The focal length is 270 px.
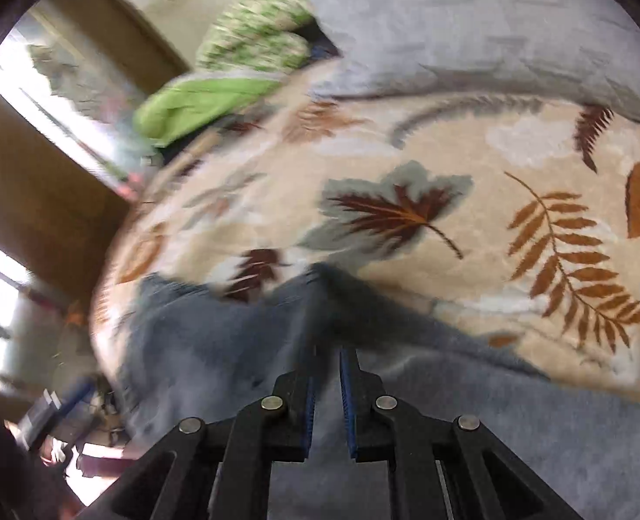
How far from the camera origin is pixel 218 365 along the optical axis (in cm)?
17.9

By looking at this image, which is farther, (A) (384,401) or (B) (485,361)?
(B) (485,361)

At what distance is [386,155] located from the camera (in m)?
0.278

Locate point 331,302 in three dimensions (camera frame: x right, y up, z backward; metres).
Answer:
(0.008, -0.029, -0.178)

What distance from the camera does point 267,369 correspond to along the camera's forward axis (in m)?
0.166

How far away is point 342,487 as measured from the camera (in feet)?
0.380

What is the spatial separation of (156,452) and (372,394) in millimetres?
71

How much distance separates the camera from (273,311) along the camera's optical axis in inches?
7.26

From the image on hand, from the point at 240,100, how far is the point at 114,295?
1.539ft

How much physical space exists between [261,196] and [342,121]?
16.0cm

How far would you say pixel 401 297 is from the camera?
0.195 metres

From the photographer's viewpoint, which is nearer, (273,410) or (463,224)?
(273,410)

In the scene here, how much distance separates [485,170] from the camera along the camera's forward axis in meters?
0.217

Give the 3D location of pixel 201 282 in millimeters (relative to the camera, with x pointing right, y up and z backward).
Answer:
(-139, -25, -294)

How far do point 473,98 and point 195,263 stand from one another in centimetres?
43.0

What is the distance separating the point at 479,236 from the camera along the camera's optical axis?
19.1cm

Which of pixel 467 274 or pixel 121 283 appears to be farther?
pixel 121 283

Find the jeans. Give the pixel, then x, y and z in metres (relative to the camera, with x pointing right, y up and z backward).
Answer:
(199,343), at (-0.097, -0.065, -0.192)

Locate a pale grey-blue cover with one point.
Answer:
[473,29]
